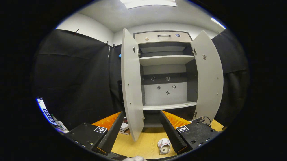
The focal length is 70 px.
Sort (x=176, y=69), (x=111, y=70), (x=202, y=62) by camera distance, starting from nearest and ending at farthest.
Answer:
1. (x=202, y=62)
2. (x=176, y=69)
3. (x=111, y=70)

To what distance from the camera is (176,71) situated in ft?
2.33

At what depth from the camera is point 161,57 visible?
50.7cm

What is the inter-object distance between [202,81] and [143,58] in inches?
19.09

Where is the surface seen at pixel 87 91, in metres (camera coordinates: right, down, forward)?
(-0.683, 0.139, 0.683)

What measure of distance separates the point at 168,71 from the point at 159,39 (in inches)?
15.23

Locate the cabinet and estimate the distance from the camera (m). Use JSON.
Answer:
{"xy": [165, 60], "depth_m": 0.581}

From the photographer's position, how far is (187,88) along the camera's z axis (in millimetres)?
690

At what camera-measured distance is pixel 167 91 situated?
73.3cm

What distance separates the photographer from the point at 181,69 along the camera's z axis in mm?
698

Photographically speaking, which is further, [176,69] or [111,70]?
[111,70]

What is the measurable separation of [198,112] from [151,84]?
22.13 inches

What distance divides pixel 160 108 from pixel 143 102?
0.20 metres

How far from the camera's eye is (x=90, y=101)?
2.264 feet

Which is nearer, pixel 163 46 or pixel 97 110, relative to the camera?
pixel 163 46

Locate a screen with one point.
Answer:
(44, 110)

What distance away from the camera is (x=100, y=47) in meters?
0.87

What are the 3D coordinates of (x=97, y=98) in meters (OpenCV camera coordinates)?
(-0.605, 0.247, 0.803)

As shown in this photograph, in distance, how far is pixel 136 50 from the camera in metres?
0.47
